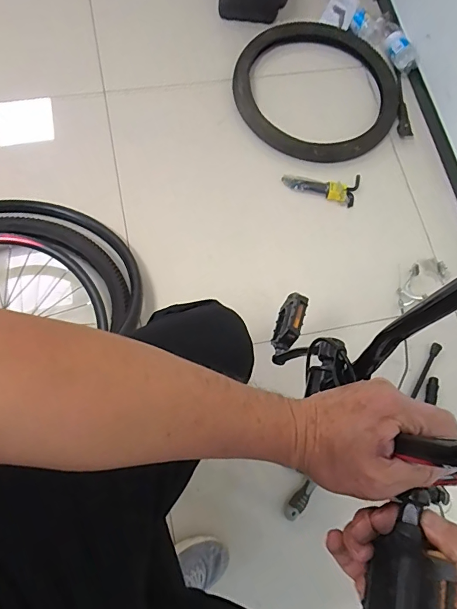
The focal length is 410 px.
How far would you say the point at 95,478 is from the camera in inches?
18.52

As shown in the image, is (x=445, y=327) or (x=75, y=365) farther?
(x=445, y=327)

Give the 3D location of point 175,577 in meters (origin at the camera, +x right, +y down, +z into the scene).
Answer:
(-0.059, 0.303, 0.461)

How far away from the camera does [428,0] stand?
52.13 inches

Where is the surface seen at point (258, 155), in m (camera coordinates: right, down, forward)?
(0.083, -0.418, 1.160)

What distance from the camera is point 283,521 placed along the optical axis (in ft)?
2.88

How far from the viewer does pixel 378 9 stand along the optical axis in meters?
1.31

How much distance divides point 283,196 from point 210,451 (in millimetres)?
958

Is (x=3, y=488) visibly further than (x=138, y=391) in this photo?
Yes

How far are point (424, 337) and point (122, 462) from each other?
3.089 ft

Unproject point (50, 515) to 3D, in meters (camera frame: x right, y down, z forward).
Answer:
(-0.195, 0.231, 0.454)

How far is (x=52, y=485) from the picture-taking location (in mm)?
459

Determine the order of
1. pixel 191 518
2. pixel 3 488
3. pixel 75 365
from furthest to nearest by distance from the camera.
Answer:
pixel 191 518 → pixel 3 488 → pixel 75 365

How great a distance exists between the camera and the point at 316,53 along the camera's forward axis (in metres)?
1.17

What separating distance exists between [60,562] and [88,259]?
71.9 centimetres

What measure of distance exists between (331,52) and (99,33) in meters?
0.91

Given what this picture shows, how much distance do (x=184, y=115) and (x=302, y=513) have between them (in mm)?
1072

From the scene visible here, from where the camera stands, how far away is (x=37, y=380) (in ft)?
0.73

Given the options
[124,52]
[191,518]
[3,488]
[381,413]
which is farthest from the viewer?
[124,52]

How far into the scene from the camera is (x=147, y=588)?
1.487 ft

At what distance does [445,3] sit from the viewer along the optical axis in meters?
1.32

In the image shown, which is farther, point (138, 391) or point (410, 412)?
point (410, 412)

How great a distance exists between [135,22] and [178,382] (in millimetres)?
1676
